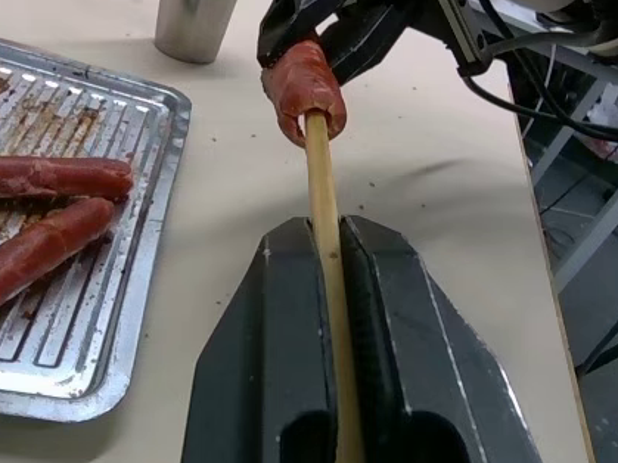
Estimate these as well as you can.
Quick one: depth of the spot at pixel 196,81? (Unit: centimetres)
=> Approx. 39.0 centimeters
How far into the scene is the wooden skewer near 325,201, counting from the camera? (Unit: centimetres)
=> Approx. 10.0 centimeters
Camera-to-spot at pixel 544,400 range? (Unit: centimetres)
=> Approx. 26.8 centimeters
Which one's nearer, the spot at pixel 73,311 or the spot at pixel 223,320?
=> The spot at pixel 223,320
